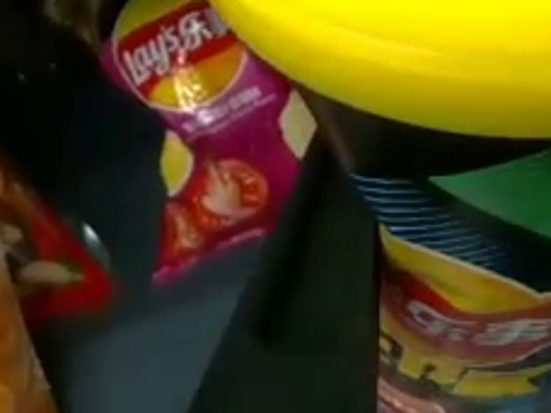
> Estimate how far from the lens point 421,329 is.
About 0.100 meters
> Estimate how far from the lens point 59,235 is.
About 0.524 meters
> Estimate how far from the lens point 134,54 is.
About 0.467 meters
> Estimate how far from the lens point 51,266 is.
About 0.519 meters
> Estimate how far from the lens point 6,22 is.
About 0.529 meters
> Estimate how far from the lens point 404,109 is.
About 0.061 meters
